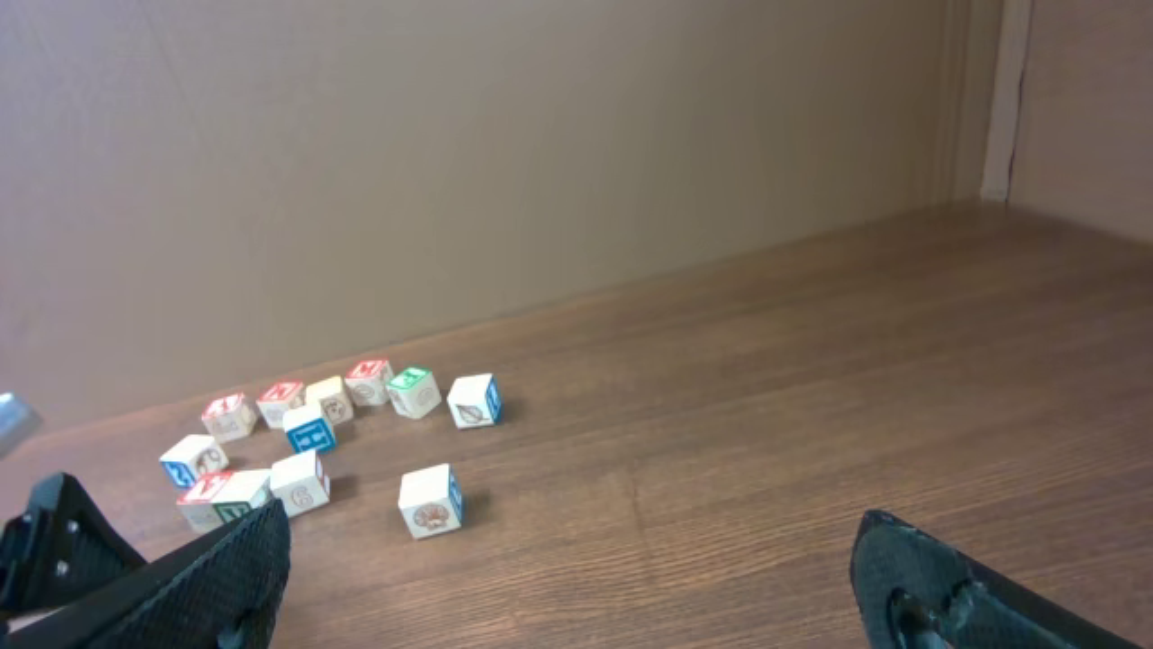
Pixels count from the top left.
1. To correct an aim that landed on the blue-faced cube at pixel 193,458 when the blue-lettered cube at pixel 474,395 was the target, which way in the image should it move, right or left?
Right
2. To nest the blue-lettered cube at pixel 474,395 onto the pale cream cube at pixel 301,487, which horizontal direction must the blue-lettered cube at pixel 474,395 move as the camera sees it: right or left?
Left
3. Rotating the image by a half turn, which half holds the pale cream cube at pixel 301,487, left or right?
Right
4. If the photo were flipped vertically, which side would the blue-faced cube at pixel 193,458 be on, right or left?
Left
